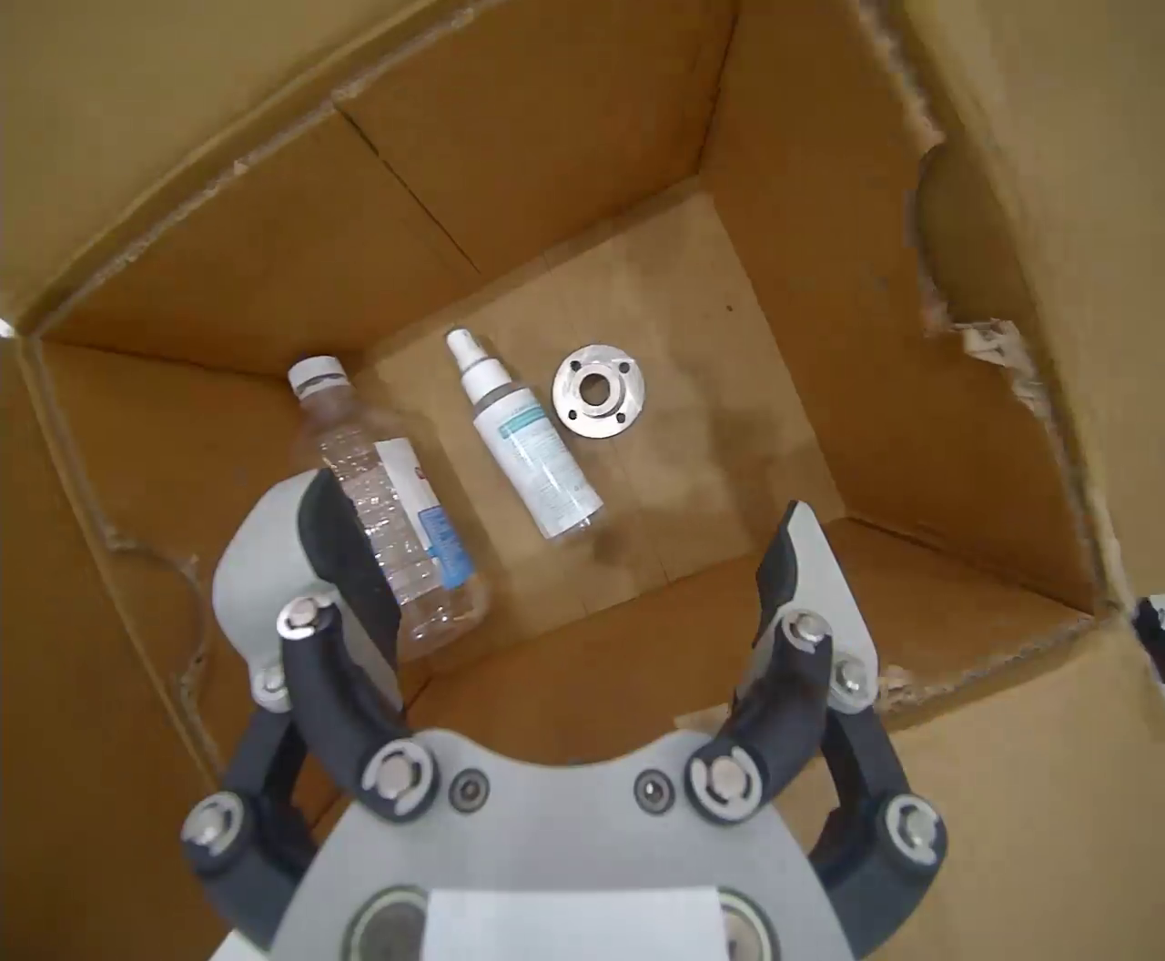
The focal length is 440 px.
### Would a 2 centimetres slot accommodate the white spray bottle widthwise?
Nope

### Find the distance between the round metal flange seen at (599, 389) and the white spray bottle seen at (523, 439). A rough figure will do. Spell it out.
Six centimetres

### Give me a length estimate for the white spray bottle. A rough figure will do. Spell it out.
Fourteen centimetres

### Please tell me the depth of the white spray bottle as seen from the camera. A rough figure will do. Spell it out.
Twenty-four centimetres

